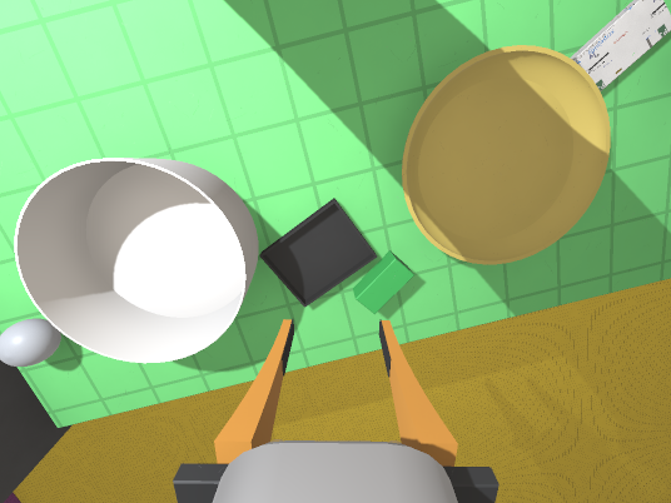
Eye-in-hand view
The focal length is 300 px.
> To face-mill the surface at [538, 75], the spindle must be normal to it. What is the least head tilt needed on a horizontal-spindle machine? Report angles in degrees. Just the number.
58
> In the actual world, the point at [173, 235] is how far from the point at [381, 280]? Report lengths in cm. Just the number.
20.0
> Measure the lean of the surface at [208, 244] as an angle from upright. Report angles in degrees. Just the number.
90
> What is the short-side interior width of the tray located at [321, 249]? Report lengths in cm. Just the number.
6.5
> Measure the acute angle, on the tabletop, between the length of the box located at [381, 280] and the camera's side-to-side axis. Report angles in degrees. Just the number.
48
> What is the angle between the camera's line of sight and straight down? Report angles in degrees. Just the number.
19
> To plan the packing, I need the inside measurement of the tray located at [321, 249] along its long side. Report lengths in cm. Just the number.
8.4
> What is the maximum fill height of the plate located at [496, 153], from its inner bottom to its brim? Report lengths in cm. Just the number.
1.6
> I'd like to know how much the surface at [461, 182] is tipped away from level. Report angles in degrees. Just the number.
0
